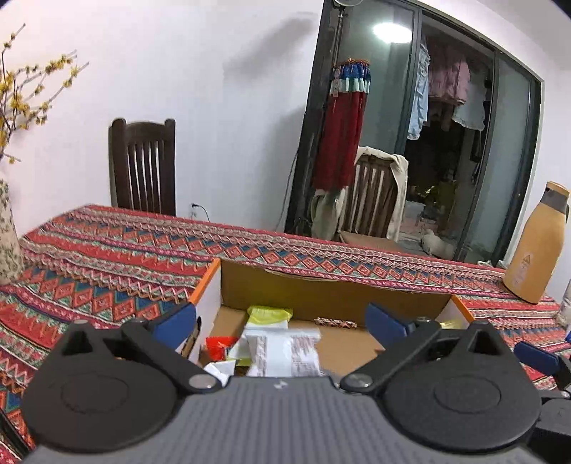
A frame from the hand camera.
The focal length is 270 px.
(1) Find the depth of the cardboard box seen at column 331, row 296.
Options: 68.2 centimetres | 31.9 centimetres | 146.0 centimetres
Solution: 31.9 centimetres
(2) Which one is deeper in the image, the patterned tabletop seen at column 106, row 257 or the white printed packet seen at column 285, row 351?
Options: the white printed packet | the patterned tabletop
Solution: the patterned tabletop
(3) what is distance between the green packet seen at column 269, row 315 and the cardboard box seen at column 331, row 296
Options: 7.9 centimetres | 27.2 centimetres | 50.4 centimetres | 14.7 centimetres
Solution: 7.9 centimetres
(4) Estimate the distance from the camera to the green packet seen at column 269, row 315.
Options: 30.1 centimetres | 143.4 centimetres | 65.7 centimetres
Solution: 30.1 centimetres
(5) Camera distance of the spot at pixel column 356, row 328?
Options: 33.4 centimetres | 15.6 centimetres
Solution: 33.4 centimetres
